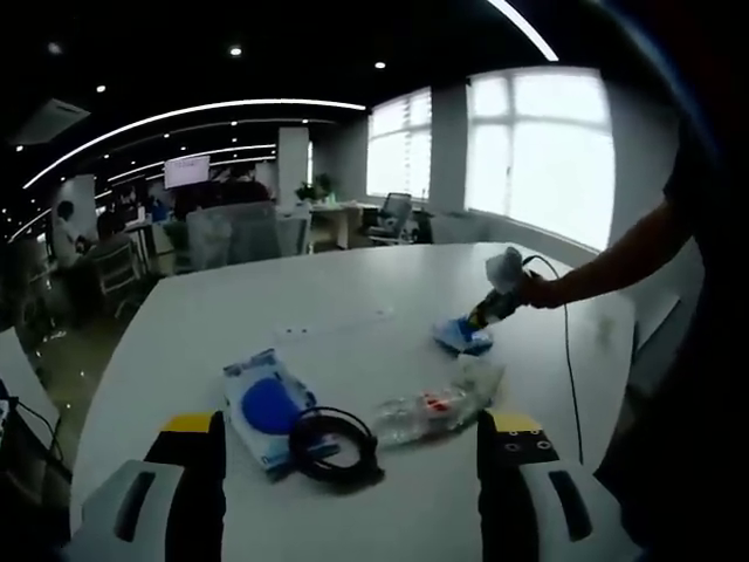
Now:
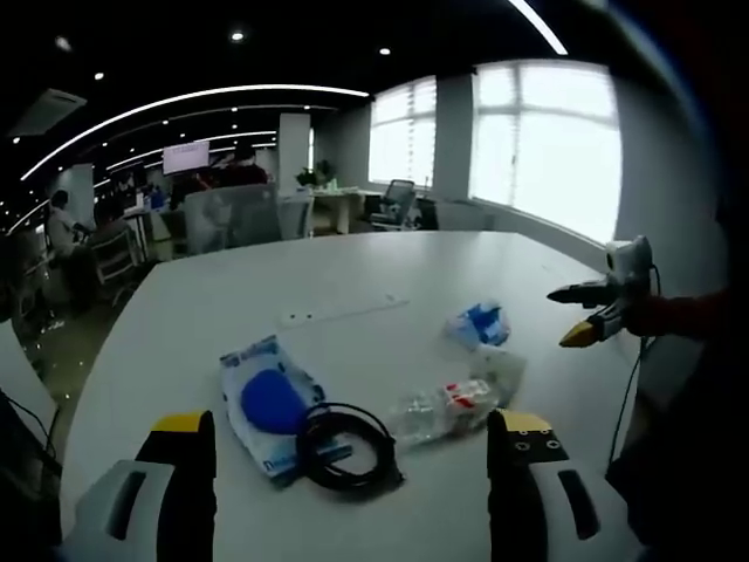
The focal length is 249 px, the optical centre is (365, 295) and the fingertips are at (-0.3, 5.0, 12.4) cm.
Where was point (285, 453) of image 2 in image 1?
[280, 450]
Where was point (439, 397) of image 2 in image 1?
[416, 402]
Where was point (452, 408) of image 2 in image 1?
[427, 411]
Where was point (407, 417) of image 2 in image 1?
[387, 419]
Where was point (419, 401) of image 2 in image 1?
[398, 405]
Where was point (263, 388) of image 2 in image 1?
[262, 394]
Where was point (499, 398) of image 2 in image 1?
[475, 403]
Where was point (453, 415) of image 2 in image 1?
[427, 418]
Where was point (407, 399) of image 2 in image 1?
[388, 404]
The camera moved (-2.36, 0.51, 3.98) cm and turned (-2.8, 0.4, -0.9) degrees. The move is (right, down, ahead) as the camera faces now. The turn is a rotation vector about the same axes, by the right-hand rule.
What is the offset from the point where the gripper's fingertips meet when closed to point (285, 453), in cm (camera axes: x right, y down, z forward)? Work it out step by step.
Match in image 1: (280, 450)
Lens distortion: too large to triangulate
Depth by eye ≈ 23.6 cm
Right of the camera ≈ -9.3 cm
Down from the camera ≈ 18.4 cm
Offset = (right, down, depth) - fingertips = (-9.3, 18.4, 23.6) - (-0.3, 5.0, 12.4) = (-9.0, 13.4, 11.2) cm
Is that point where the fingertips would close? no
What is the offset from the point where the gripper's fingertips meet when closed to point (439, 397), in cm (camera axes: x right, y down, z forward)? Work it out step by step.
Match in image 1: (416, 402)
Lens distortion: too large to triangulate
Depth by eye ≈ 25.8 cm
Right of the camera ≈ 8.4 cm
Down from the camera ≈ 11.7 cm
Offset = (right, down, depth) - fingertips = (8.4, 11.7, 25.8) - (-0.3, 5.0, 12.4) = (8.7, 6.7, 13.4) cm
Is that point where the fingertips would close? no
